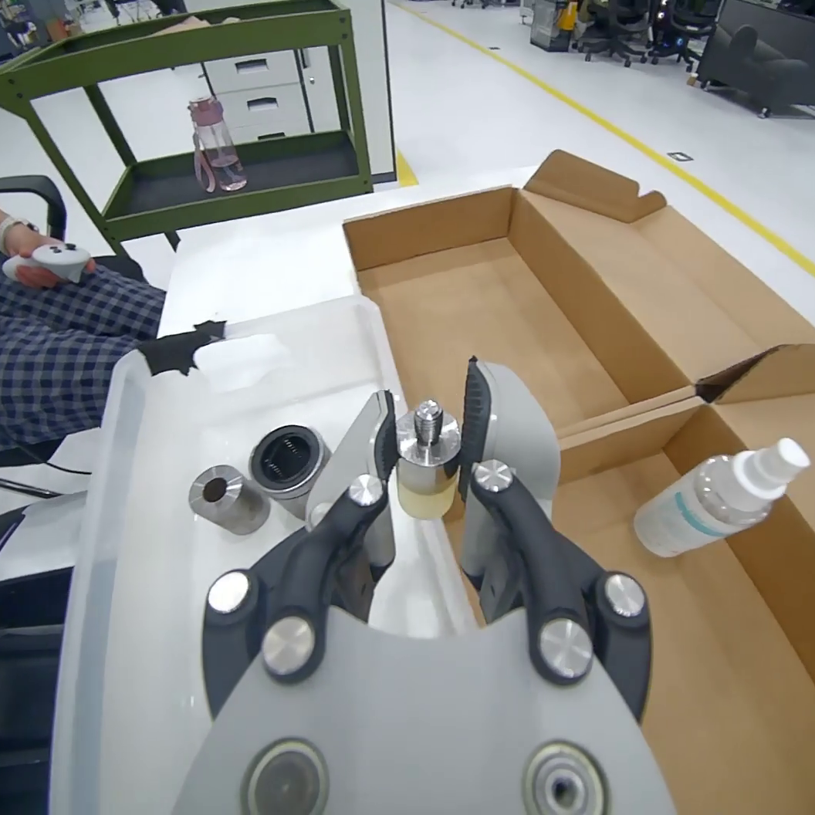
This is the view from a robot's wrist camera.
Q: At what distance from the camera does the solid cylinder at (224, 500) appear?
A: 0.253 m
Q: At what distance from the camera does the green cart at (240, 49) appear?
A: 0.652 m
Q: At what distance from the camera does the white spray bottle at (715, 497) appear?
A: 0.186 m
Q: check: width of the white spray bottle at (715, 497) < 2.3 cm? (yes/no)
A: No
